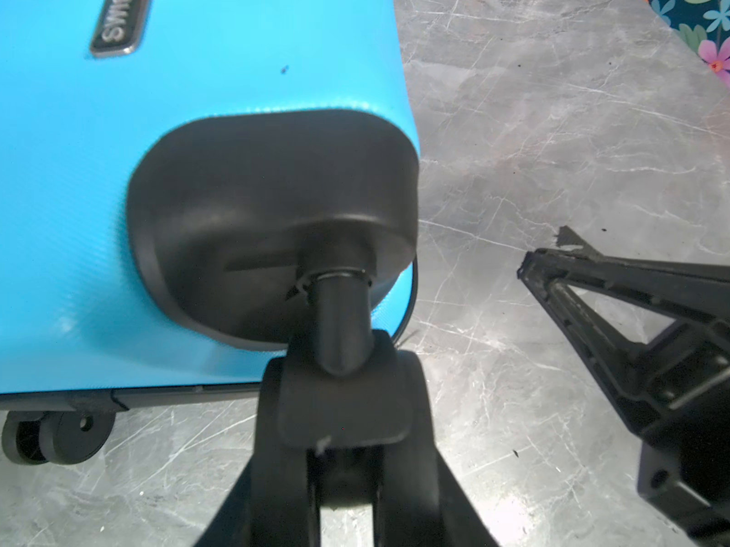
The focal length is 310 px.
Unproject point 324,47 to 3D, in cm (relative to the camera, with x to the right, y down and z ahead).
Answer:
(-1.1, -5.8, 8.4)

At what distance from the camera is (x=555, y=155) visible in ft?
1.113

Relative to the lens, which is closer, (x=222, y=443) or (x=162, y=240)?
(x=162, y=240)

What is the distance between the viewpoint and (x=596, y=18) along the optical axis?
391mm

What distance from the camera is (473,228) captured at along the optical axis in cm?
31.7

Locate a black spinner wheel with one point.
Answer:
(341, 402)

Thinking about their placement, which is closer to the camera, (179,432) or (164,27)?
(164,27)

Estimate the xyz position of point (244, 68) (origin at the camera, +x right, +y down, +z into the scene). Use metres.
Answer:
(-0.033, -0.053, 0.083)

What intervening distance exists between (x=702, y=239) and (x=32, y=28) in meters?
0.489

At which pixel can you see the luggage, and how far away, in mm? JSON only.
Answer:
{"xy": [71, 189], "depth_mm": 79}

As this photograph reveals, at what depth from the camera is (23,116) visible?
0.086 meters

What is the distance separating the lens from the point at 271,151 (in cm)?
7.3

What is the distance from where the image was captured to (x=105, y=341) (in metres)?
0.087

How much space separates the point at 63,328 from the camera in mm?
83

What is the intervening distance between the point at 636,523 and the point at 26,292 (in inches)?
15.43

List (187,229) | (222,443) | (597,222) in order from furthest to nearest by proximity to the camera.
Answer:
(597,222), (222,443), (187,229)

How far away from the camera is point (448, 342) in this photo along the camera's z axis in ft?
0.944

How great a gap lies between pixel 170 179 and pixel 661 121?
482 mm

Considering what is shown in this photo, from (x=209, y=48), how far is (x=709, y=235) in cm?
44.1
